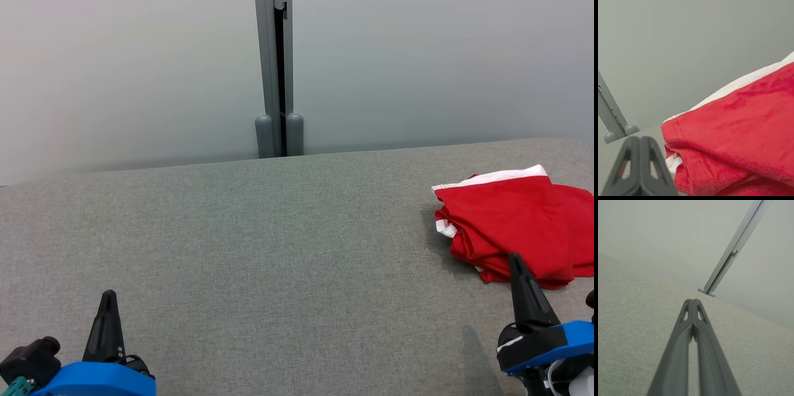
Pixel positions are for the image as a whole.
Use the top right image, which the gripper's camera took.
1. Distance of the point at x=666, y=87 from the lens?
Roughly 73.3cm.
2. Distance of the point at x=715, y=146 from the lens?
Roughly 20.8cm.
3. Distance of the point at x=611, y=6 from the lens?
Roughly 63.2cm.
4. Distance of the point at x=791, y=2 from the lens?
Roughly 68.6cm.
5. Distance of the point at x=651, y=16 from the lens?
Roughly 65.5cm.
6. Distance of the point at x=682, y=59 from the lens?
Roughly 70.8cm.
